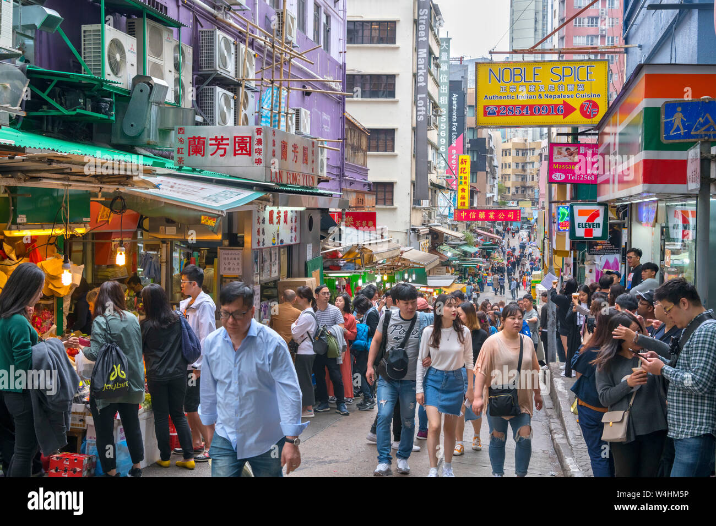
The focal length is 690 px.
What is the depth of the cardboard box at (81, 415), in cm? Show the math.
Edges: (80, 403), (80, 429)
Real size ≈ 24.5 cm
Apparent size = 429 - 403 = 26 px
Depth = focal length · real size / apparent size = 690 · 24.5 / 26 = 650.2 cm
